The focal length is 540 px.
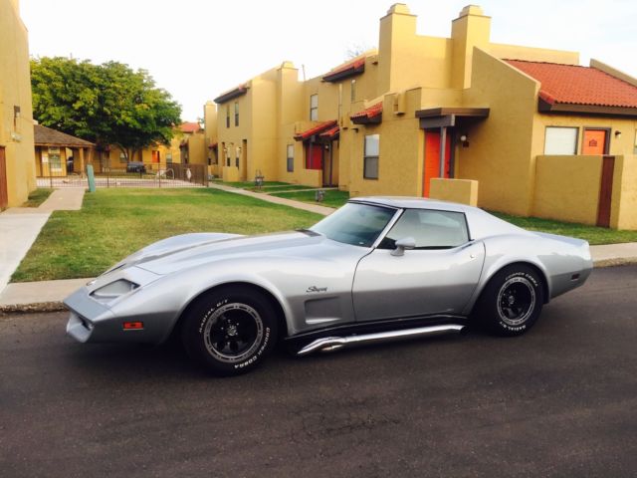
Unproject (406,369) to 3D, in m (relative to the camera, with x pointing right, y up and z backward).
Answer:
(0.72, -1.08, -4.44)

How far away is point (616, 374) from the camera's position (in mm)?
4379

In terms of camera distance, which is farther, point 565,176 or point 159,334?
point 565,176

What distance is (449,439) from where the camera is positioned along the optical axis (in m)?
3.33

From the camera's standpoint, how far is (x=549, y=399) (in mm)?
3908

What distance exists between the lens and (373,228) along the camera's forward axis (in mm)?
4961

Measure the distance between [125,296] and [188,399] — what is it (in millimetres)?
893

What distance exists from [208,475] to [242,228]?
9.86 meters

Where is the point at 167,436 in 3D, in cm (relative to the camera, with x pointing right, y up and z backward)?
(-93, -121, -332)

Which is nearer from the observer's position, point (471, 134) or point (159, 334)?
point (159, 334)

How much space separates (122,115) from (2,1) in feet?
112

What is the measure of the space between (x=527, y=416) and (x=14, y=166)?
1768 cm

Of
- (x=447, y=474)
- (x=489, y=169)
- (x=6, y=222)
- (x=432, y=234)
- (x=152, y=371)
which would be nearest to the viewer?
(x=447, y=474)

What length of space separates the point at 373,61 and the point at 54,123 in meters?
36.3

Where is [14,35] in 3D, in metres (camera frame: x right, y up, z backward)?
(-11.15, 7.46, -19.81)

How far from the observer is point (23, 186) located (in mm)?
18609

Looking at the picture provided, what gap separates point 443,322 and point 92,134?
51.7 meters

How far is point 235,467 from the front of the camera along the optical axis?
118 inches

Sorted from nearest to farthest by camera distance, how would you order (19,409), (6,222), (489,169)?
(19,409) < (6,222) < (489,169)

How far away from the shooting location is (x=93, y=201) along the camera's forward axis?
1917 cm

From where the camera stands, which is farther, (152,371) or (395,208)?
(395,208)

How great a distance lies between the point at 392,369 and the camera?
4434 millimetres

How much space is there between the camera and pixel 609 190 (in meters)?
13.0
